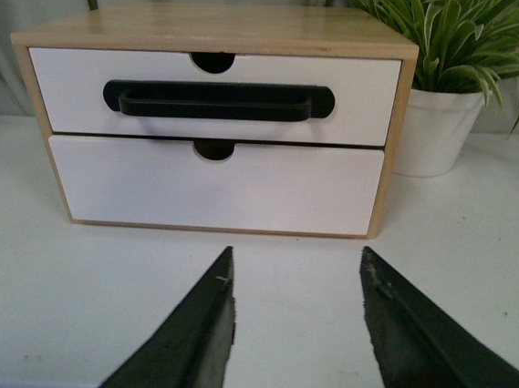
How much length does the long black handle at (214, 100) have?

203 mm

Need depth of the long black handle at (214, 100) from the camera.

297 mm

Depth reading at the drawer at (356, 97)?

313 mm

